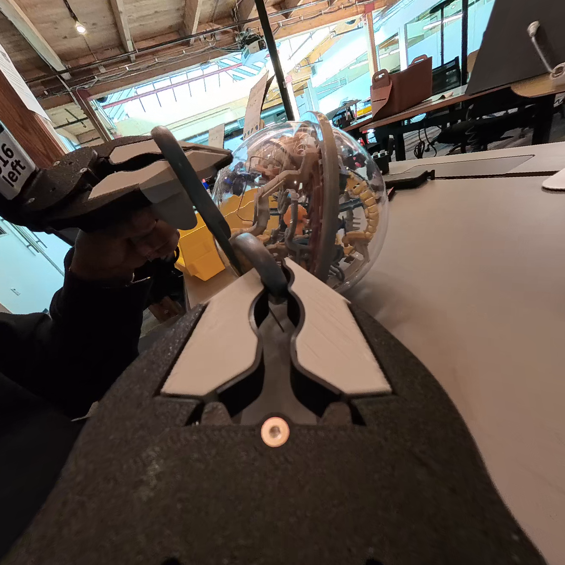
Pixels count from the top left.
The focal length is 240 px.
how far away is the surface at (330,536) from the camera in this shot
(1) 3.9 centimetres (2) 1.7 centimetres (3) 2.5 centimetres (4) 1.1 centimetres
(1)
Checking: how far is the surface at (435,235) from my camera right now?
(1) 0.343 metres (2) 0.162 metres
(1)
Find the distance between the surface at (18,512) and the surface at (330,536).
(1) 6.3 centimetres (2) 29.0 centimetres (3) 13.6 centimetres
(2)
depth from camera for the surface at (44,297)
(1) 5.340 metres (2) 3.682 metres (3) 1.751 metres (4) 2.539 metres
(2)
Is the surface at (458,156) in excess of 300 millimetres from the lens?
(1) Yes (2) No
(1)
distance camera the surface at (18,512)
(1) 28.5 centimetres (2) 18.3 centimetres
(2)
